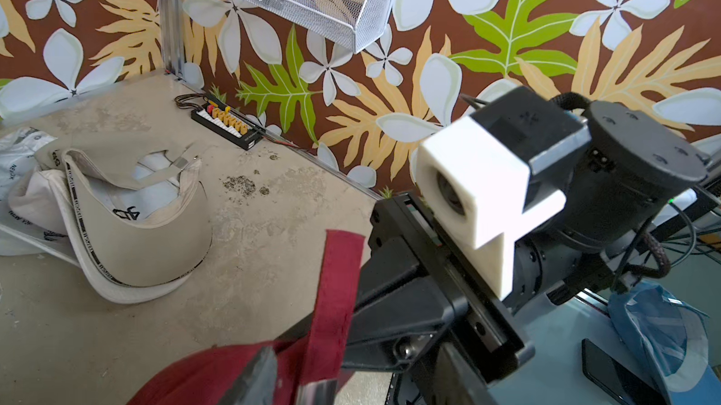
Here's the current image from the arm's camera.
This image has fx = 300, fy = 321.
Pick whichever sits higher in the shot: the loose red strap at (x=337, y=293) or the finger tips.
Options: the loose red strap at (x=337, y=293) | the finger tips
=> the loose red strap at (x=337, y=293)
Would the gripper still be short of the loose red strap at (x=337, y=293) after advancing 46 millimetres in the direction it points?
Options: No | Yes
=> No
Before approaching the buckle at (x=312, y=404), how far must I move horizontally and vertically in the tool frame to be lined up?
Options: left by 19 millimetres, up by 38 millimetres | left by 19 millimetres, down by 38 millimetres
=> left by 19 millimetres, down by 38 millimetres
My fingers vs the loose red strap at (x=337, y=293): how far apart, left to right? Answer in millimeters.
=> Left by 9 millimetres.
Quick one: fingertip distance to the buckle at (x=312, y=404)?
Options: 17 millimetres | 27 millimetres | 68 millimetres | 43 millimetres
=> 43 millimetres
